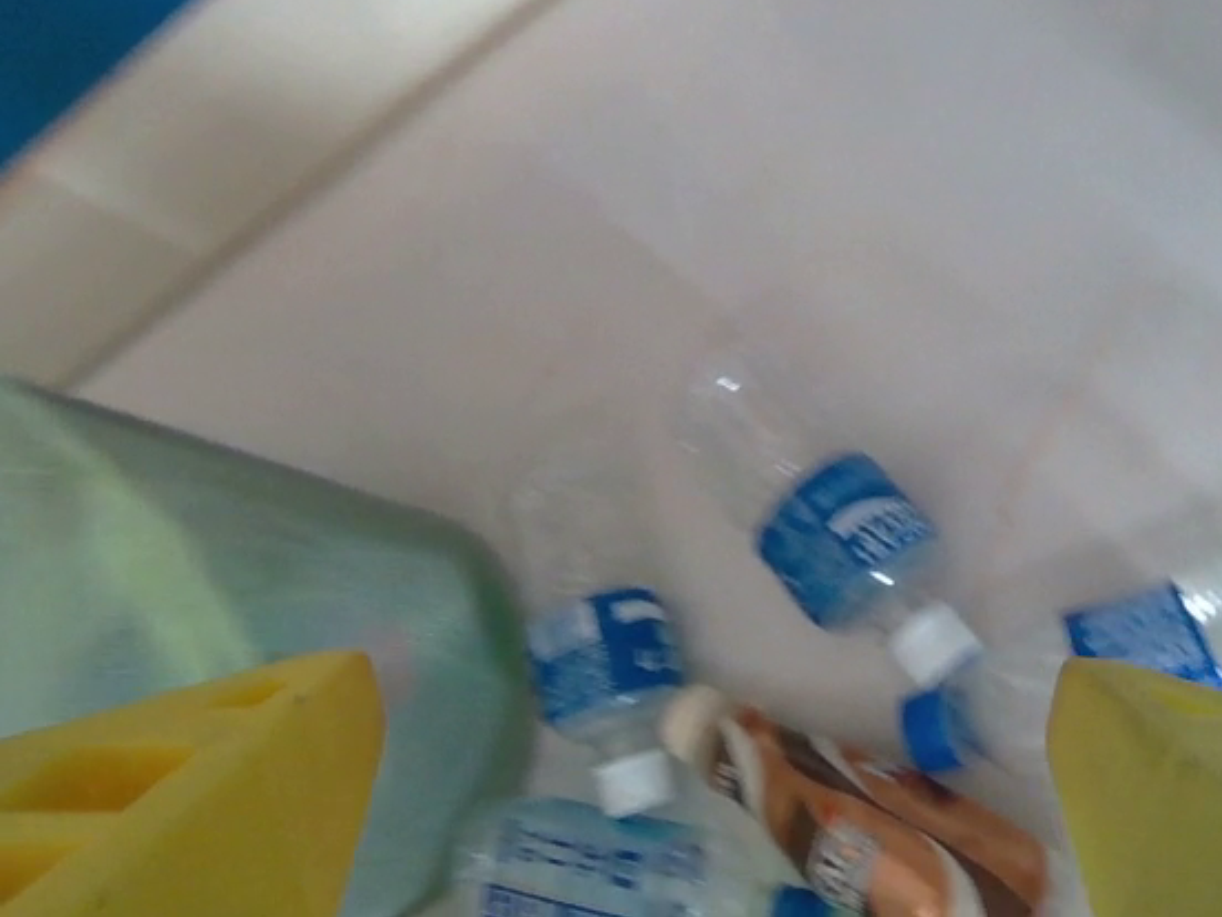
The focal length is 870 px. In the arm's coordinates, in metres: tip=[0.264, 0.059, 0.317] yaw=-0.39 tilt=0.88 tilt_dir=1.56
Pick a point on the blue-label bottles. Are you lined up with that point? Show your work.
Blue-label bottles: at (842, 534)
Where the gripper would land if lowered straight down: (1000, 696)
Offset right in the picture ≈ -0.050 m
Offset up in the picture ≈ 0.059 m
Picture right, in the arm's axes = (cos(yaw), sin(yaw)) = (cos(-0.39), sin(-0.39)) = (0.925, -0.380)
Picture up, in the arm's axes = (-sin(yaw), cos(yaw)) = (0.380, 0.925)
Move = offset right * picture right + offset up * picture up = -0.050 * (0.925, -0.380) + 0.059 * (0.380, 0.925) = (-0.024, 0.074) m
Goal = tip + move = (0.264, 0.059) + (-0.024, 0.074) = (0.240, 0.133) m
Distance to move = sqrt((-0.024)^2 + 0.074^2) = 0.078 m
Lined up (within 0.02 m)? 0.078 >= 0.02, so no
